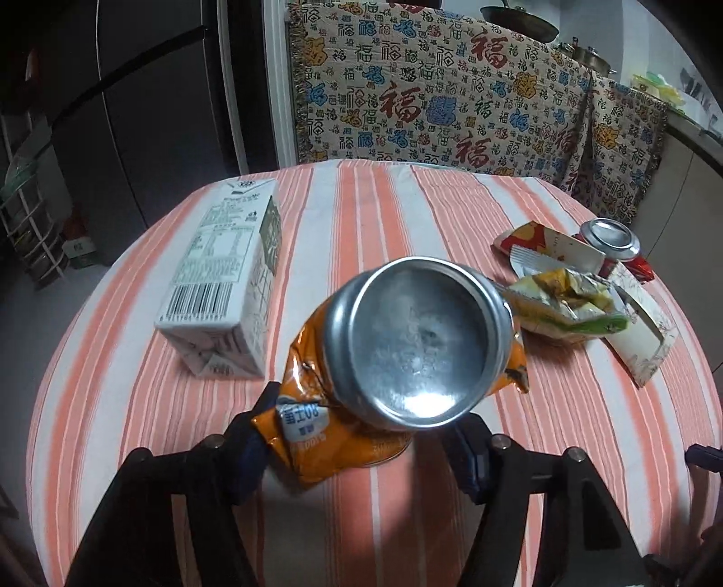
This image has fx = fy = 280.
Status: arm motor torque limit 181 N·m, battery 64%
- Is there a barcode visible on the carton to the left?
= Yes, there is.
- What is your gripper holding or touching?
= A silver-ended can and an orange wrapper.
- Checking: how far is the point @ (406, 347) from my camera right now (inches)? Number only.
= 3.1
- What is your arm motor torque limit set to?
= My arm motor torque limit is 181 N·m.
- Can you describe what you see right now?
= I see a table with a striped cloth holding a white carton, a can with an orange wrapper at my gripper, and a pile of empty packaging with another can, with a patterned cloth and a kitchen counter behind.
